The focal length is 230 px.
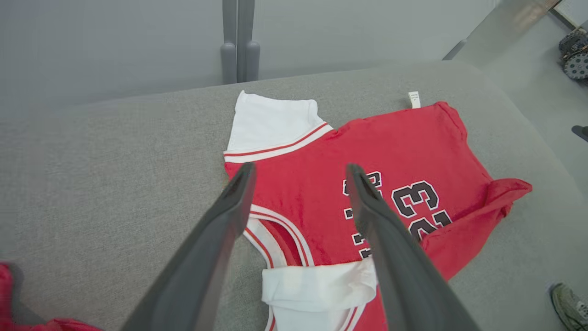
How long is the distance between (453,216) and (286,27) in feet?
1.895

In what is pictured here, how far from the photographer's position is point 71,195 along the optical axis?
0.234 metres

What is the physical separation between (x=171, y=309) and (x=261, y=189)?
0.727 feet

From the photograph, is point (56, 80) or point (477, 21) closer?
point (56, 80)

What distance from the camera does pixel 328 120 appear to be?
0.361m

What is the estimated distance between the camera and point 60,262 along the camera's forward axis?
0.205 m

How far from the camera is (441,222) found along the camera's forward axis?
315 millimetres

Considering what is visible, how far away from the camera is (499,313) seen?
0.289 metres

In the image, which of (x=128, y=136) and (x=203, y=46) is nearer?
(x=128, y=136)

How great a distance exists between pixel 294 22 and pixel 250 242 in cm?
57.7

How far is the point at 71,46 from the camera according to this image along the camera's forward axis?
17.46 inches

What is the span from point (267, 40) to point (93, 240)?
58.3 cm

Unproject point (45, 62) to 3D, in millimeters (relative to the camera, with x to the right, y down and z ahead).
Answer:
(-525, -204, 446)

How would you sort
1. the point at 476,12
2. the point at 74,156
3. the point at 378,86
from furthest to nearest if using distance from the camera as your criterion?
the point at 476,12, the point at 378,86, the point at 74,156

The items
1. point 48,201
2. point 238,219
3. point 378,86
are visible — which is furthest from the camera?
point 378,86

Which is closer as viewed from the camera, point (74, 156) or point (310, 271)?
point (310, 271)

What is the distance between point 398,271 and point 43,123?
418 mm

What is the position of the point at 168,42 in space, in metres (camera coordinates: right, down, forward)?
(-0.292, -0.272, 0.519)

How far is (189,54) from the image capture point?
1.858 feet

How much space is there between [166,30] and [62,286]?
0.509 m

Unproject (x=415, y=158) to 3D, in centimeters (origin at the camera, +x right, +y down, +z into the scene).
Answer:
(19.6, 0.0, 35.6)

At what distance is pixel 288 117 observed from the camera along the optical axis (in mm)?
340

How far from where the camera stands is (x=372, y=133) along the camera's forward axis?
35.0cm
